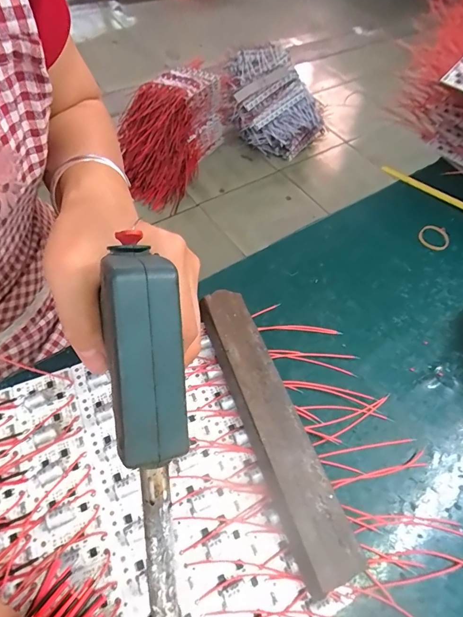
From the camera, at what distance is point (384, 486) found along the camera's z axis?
0.24 m

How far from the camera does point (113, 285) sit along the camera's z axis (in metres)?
0.14

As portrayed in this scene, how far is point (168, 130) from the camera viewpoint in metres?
1.41

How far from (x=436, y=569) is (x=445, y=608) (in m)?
0.02

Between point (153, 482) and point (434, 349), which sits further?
point (434, 349)

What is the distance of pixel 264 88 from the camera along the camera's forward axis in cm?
170.2

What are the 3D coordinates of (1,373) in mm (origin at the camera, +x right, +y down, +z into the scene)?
(-196, 55, 320)

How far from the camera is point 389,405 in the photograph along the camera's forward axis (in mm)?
275

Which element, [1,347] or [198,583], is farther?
[1,347]

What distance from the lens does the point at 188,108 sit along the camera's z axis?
1.46 m

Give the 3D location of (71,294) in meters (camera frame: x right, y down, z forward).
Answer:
(-0.079, -0.007, 0.186)

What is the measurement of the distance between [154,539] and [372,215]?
34.7 cm

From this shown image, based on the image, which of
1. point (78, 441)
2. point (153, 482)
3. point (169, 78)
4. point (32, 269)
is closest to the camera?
point (153, 482)

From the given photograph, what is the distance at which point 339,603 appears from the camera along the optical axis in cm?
20.6

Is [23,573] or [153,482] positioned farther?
[23,573]

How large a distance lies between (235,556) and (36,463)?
0.451 feet

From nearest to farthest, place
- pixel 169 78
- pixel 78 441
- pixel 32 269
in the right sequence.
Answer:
1. pixel 78 441
2. pixel 32 269
3. pixel 169 78

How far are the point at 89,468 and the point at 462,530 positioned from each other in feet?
0.79

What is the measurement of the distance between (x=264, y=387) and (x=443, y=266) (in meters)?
0.22

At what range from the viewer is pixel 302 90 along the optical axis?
5.525 feet

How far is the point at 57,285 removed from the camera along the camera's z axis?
0.19 m

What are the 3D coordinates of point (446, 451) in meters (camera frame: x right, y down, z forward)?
(0.149, 0.099, 0.255)

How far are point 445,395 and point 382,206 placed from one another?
206mm
